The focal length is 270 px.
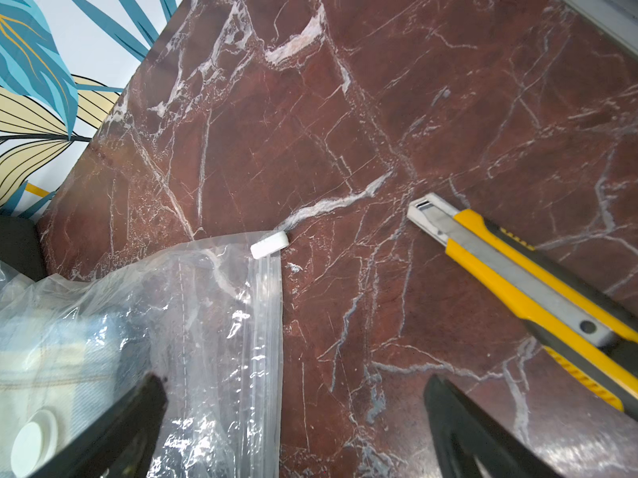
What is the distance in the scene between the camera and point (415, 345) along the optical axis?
0.185m

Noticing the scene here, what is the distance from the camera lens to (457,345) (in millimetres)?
176

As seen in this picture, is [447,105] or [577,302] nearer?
[577,302]

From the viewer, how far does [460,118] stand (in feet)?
0.607

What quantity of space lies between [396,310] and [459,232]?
6.3 centimetres

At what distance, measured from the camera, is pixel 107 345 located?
0.264 meters

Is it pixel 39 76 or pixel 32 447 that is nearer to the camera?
pixel 32 447

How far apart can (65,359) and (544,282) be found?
0.406 m

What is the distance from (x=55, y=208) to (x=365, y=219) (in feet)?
1.875

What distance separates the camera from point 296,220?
0.757 ft

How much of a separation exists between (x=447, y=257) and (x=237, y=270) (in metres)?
0.176

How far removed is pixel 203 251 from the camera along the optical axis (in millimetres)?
274

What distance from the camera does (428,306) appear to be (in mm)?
184

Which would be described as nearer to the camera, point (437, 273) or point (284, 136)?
point (437, 273)

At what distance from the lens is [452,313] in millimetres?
178

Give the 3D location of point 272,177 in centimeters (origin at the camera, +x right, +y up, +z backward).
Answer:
(-4.4, 5.3, -24.4)

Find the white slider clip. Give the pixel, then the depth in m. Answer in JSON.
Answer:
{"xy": [269, 245], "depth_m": 0.226}

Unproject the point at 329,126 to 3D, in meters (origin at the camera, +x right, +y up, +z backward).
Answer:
(0.007, 0.088, -0.224)
